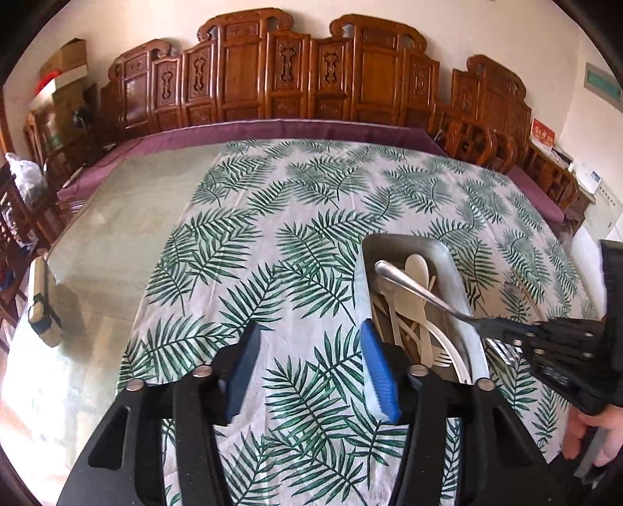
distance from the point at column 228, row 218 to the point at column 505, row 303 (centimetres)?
47.4cm

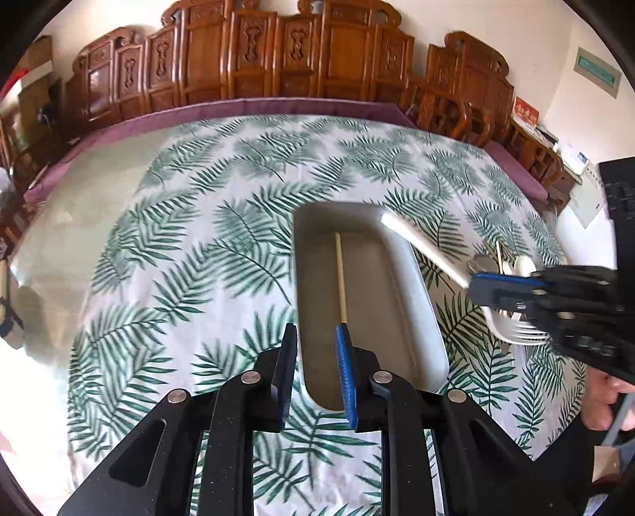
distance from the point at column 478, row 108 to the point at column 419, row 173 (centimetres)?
64.3cm

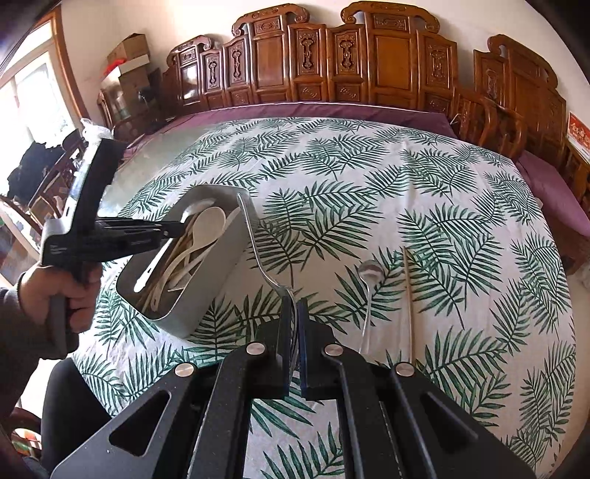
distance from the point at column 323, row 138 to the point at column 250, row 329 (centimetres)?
44.7cm

